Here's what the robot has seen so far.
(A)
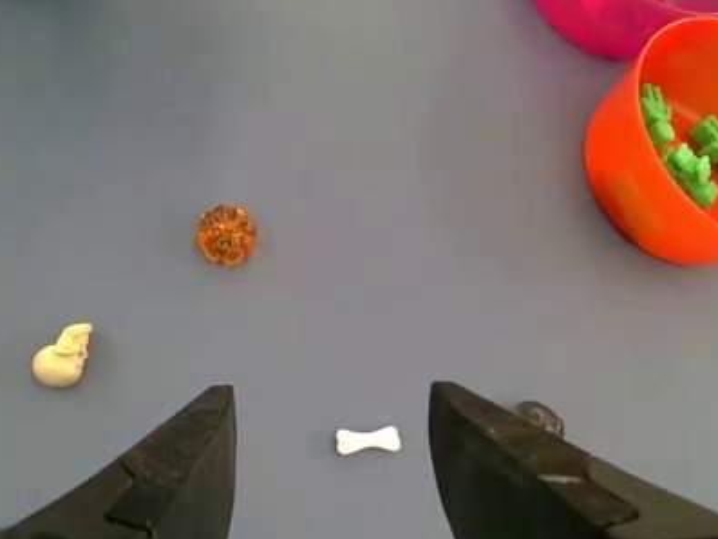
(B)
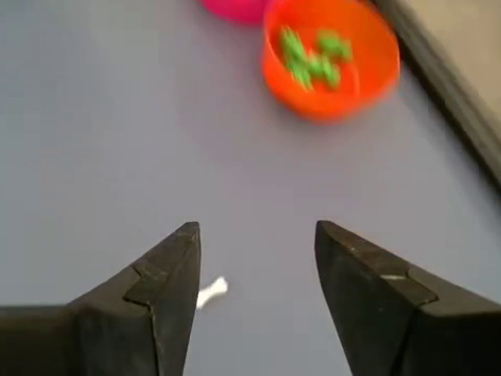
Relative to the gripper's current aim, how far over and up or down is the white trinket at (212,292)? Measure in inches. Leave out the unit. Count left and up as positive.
(+0.7, -3.9)
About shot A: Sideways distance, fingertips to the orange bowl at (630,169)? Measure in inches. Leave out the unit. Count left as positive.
-5.8
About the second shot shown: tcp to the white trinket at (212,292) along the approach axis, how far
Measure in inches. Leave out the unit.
4.0
